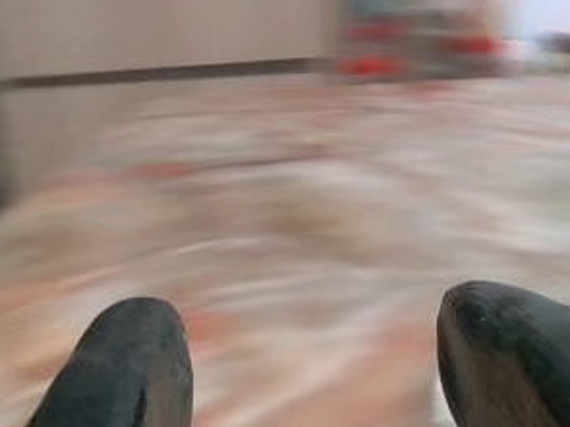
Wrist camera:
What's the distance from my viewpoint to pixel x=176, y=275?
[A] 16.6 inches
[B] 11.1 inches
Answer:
A
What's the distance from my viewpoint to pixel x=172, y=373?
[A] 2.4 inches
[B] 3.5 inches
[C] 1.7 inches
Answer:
B
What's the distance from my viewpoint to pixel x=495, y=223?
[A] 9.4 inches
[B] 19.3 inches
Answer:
B
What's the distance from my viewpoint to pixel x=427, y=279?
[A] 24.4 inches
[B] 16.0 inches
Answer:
B
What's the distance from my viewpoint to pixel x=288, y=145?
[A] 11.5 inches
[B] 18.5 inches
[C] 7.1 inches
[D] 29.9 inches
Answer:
D
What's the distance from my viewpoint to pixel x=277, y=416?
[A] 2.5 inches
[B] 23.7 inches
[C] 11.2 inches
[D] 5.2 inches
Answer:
C
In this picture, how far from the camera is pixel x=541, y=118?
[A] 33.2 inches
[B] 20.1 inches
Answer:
A
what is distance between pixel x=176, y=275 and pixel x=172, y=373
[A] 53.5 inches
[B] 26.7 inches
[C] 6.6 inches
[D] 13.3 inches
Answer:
D
